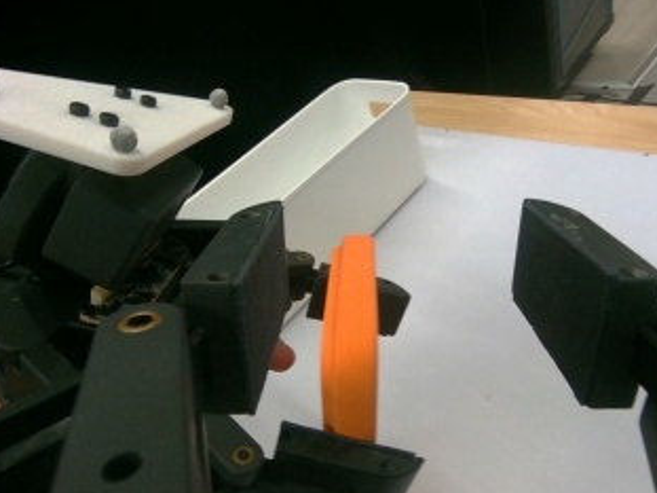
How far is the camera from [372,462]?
11.3 cm

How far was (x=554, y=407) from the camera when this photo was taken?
24.9 centimetres

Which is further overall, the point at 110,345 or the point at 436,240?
the point at 436,240

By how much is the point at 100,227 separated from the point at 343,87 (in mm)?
358

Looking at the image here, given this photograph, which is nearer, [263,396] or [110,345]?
[110,345]

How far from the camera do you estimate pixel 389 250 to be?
39.6 cm

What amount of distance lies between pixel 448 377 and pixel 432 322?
4.6 cm

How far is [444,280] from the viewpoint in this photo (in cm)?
34.7

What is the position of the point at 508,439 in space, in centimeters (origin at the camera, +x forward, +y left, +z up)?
(24.8, -10.0, -10.7)

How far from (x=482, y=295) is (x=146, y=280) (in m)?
0.240

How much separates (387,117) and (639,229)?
0.678ft

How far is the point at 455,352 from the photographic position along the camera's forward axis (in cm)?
30.0

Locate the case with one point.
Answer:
(349, 341)

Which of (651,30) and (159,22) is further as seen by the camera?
(651,30)

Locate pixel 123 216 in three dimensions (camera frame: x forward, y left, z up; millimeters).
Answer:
(131, 56, 8)

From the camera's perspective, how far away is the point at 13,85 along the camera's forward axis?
14.1cm

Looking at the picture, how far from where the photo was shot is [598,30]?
1.719 metres

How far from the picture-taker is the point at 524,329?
0.952 feet
